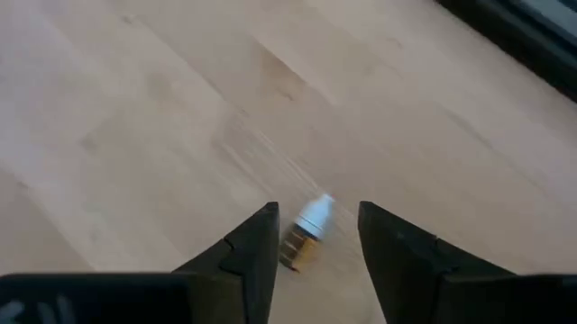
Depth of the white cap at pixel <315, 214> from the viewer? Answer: about 17.5 centimeters
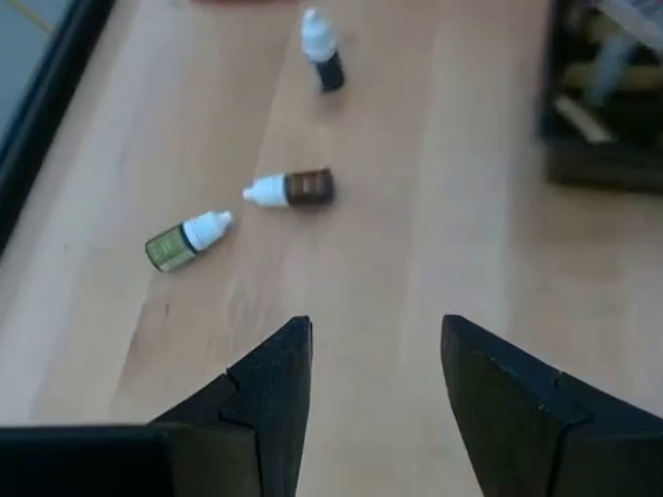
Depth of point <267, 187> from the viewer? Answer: about 23.6 centimeters
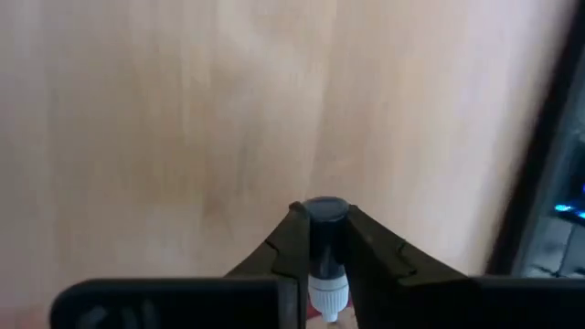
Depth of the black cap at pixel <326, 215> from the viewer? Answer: about 9.2 centimeters
